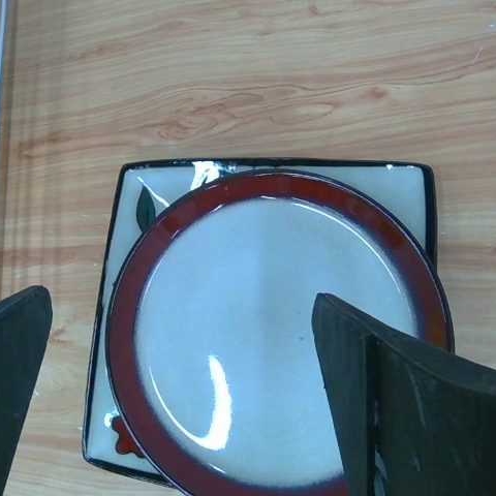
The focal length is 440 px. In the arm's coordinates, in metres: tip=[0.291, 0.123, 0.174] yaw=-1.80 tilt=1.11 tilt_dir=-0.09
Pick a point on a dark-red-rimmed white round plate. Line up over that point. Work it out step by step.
Dark-red-rimmed white round plate: at (275, 331)
Going straight down, the gripper lands at: (247, 318)
Gap right in the image ≈ 0.017 m
Gap up in the image ≈ -0.008 m
Image right, in the arm's axes = (cos(yaw), sin(yaw)) = (cos(-1.80), sin(-1.80)) = (-0.227, -0.974)
Image up, in the arm's axes = (-sin(yaw), cos(yaw)) = (0.974, -0.227)
Move = gap right · image right + gap up · image up = 0.017 · (-0.227, -0.974) + (-0.008) · (0.974, -0.227) = (-0.012, -0.015) m
Target = tip + move = (0.291, 0.123) + (-0.012, -0.015) = (0.279, 0.108) m
Length of the move = √((-0.012)² + (-0.015)²) = 0.019 m
Lined up before moving (within 0.02 m)? 0.019 < 0.02, so yes
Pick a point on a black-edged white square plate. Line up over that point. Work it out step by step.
Black-edged white square plate: at (400, 184)
Going straight down, the gripper lands at: (247, 318)
Gap right in the image ≈ 0.097 m
Gap up in the image ≈ 0.079 m
Image right, in the arm's axes = (cos(yaw), sin(yaw)) = (cos(-1.80), sin(-1.80)) = (-0.227, -0.974)
Image up, in the arm's axes = (-sin(yaw), cos(yaw)) = (0.974, -0.227)
Move = gap right · image right + gap up · image up = 0.097 · (-0.227, -0.974) + 0.079 · (0.974, -0.227) = (0.055, -0.112) m
Target = tip + move = (0.291, 0.123) + (0.055, -0.112) = (0.346, 0.011) m
Length of the move = √(0.055² + (-0.112)²) = 0.125 m
Lined up before moving (within 0.02 m)? 0.125 ≥ 0.02, so no
